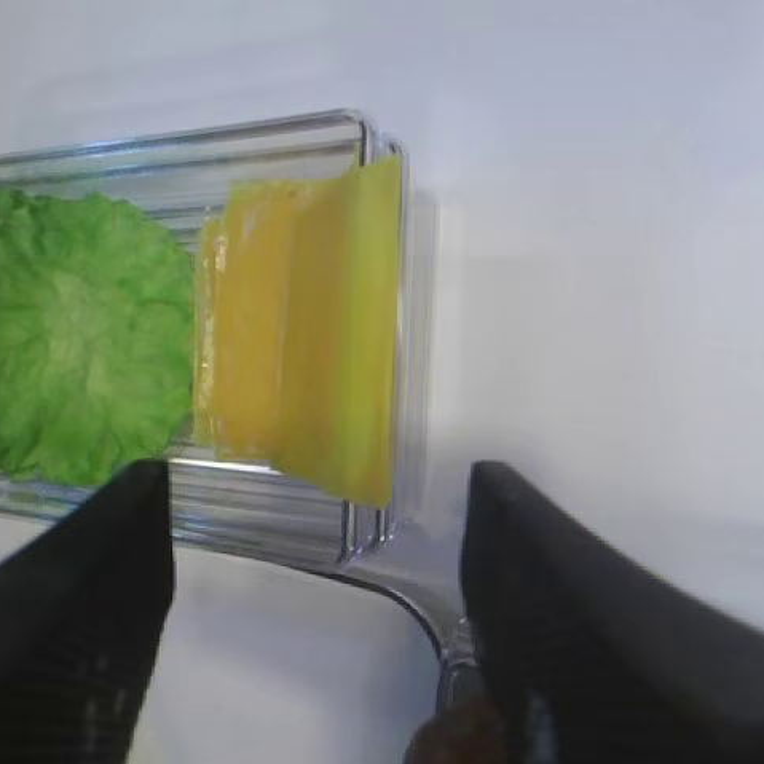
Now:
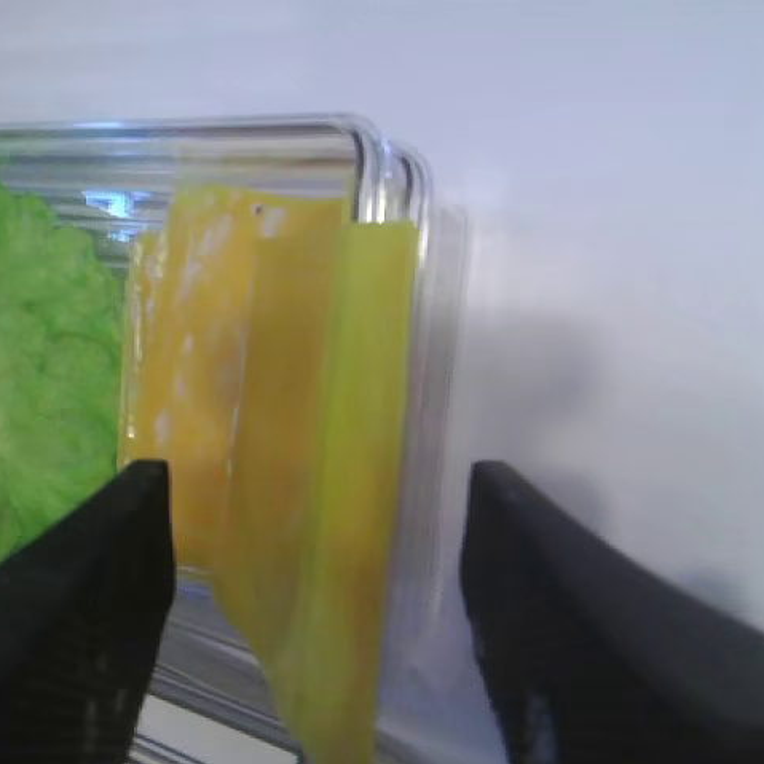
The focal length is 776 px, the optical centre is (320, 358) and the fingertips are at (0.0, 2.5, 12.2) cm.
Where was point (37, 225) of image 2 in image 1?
[127, 223]
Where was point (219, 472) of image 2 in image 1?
[273, 380]
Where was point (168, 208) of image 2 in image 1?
[225, 202]
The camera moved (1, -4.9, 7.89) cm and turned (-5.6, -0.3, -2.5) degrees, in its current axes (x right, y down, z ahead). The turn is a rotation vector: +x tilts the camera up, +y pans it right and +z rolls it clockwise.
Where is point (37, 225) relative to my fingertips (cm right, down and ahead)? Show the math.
Same point in image 1: (127, 223)
Lens distortion: small
With the camera's turn undone = (127, 223) rotated by (5.6, 0.3, 2.5) degrees = (135, 135)
Parallax in x = 135 - 37 = 98 px
Pixels from centre = 135 - 320 = -185 px
Depth = (focal length * move right - pixels from centre * move ahead) / parallax = (776 * 1 - (-185) * 7.89) / 98 = (776 - (-1459.65)) / 98 = 2235.65 / 98 = 22.8 cm
Right of the camera = (x - centre x) * depth / focal length = (37 - 320) * 22.8 / 776 = -8.3 cm
Down from the camera = (y - centre y) * depth / focal length = (225 - 358) * 22.8 / 776 = -3.9 cm
From the fingertips = (right, down, depth) - fingertips = (-8.3, -3.9, 22.8) - (0.0, 2.5, 12.2) = (-8.3, -6.4, 10.6) cm
If I closed now, would that point be between the fingertips? no
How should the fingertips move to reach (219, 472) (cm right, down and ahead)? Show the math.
Same point in image 1: (273, 380)
Lens distortion: small
With the camera's turn undone = (273, 380) rotated by (5.6, 0.3, 2.5) degrees = (278, 302)
Parallax in y = 302 - 472 = -170 px
Pixels from centre = 302 - 358 = -56 px
Depth = (focal length * move down - pixels from centre * move ahead) / parallax = (776 * (-4.9) - (-56) * 7.89) / (-170) = (-3802.4 - (-441.84)) / (-170) = -3360.56 / (-170) = 19.8 cm
Right of the camera = (x - centre x) * depth / focal length = (219 - 320) * 19.8 / 776 = -2.6 cm
Down from the camera = (y - centre y) * depth / focal length = (472 - 358) * 19.8 / 776 = 2.9 cm
From the fingertips = (right, down, depth) - fingertips = (-2.6, 2.9, 19.8) - (0.0, 2.5, 12.2) = (-2.6, 0.4, 7.6) cm
If I closed now, would that point be between the fingertips? no
